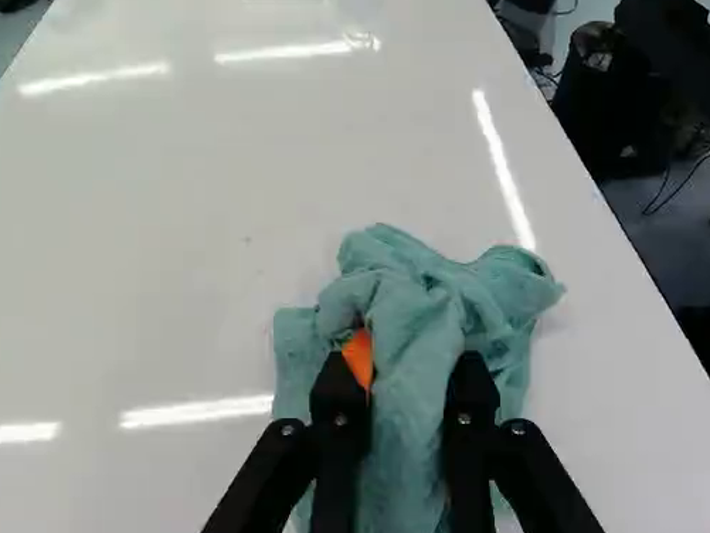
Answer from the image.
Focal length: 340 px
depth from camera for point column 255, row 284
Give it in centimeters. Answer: 25.5
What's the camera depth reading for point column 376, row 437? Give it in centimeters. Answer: 13.2
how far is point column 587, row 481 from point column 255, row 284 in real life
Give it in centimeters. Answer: 24.0
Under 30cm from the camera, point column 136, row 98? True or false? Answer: False.
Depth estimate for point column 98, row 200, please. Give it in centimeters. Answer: 31.8
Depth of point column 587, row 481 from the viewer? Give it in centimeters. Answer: 16.2
